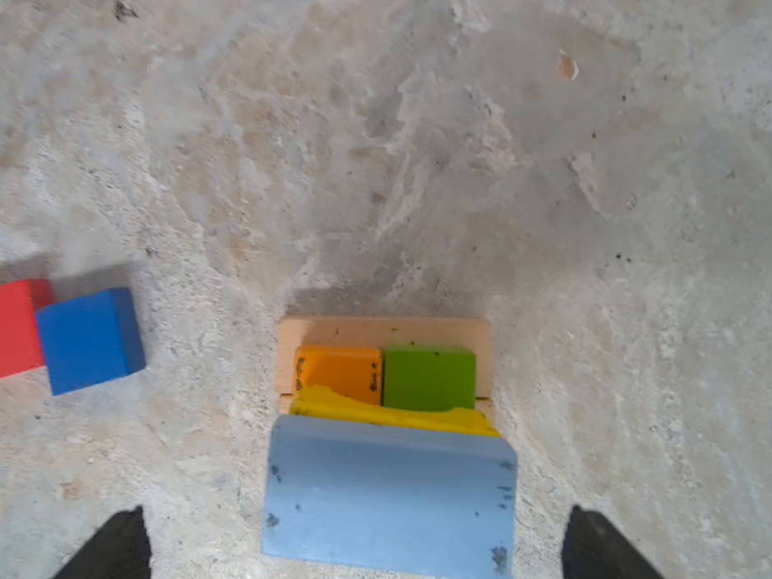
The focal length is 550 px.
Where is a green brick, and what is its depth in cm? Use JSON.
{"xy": [427, 373], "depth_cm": 17.8}
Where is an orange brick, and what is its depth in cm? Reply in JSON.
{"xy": [345, 370], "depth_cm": 18.0}
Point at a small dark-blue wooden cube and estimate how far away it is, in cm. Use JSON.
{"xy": [89, 332], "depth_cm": 19.8}
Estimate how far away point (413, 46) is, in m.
0.216
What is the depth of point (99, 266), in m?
0.214
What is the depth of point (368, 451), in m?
0.132
